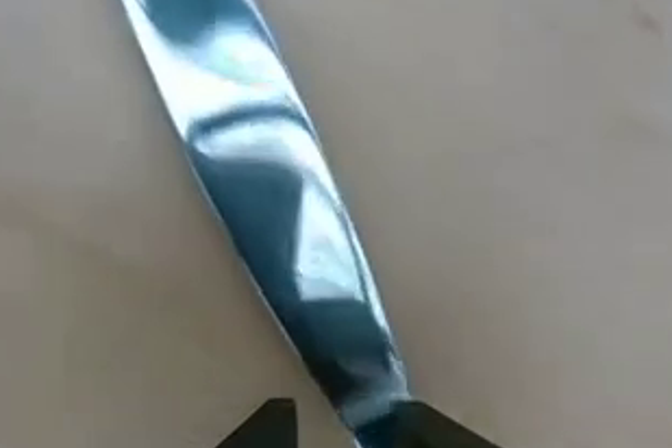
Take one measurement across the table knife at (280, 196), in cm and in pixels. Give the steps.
Actual span ~ 1.8 cm
Opposite edges: (223, 222), (330, 175)
Apparent span = sqrt((330 - 223)**2 + (222 - 175)**2) = 117 px
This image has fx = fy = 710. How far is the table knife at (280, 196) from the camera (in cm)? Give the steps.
Depth = focal length * actual span / apparent span = 710 * 1.8 / 117 = 10.9 cm
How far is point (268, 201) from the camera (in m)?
0.107
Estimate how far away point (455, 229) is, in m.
0.113
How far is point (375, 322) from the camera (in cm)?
11.1
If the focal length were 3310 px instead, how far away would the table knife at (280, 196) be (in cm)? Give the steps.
Depth = focal length * actual span / apparent span = 3310 * 1.8 / 117 = 50.9 cm
